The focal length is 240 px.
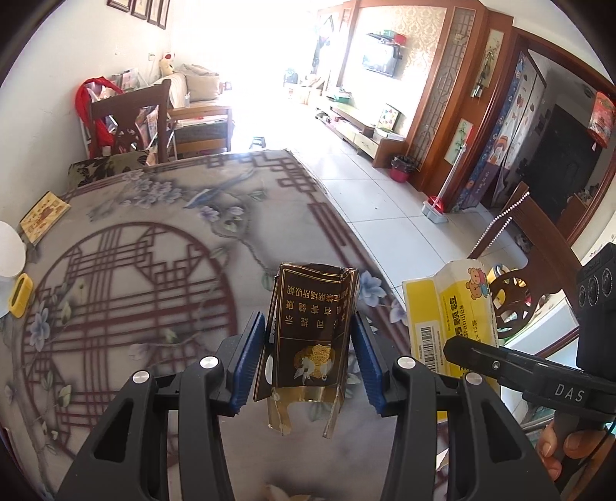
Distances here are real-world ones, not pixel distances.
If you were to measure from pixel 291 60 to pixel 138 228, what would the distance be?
5161 millimetres

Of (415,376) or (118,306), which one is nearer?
(415,376)

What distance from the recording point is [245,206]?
43.8 cm

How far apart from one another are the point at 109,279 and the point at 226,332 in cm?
22.2

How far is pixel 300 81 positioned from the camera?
385.8cm

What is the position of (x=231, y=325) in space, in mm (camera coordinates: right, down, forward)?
(-97, 84, 282)

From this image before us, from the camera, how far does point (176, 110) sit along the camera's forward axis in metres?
1.429

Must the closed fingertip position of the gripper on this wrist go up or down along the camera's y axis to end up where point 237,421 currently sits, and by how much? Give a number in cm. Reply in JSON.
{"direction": "down", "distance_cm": 14.0}

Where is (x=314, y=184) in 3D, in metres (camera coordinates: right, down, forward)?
(0.015, -0.175, 0.533)

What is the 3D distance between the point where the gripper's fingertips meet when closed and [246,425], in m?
0.175

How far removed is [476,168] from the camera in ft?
5.745

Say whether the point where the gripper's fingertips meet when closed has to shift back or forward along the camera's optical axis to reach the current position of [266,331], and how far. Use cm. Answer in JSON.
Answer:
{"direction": "back", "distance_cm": 1.9}

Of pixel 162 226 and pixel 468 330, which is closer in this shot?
pixel 468 330

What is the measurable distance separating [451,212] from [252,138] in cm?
225.2

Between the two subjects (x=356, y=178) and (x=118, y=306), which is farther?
(x=356, y=178)

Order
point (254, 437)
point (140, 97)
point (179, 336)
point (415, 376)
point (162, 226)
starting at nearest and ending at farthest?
point (415, 376) → point (254, 437) → point (179, 336) → point (162, 226) → point (140, 97)

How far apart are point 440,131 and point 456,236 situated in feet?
3.430

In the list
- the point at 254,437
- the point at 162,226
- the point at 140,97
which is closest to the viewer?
the point at 254,437

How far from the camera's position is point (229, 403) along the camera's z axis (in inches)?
2.49

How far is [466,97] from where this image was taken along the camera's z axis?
4.689 feet

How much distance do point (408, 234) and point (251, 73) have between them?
4.547 m

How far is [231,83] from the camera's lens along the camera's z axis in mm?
3682

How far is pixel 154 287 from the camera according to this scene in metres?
0.291

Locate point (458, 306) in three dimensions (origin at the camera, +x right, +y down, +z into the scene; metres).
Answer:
(0.103, 0.032, 0.137)

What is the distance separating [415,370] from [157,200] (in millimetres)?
519

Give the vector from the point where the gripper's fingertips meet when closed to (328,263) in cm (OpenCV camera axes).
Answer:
(3.3, -2.9, 24.6)

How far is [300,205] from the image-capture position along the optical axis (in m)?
0.467
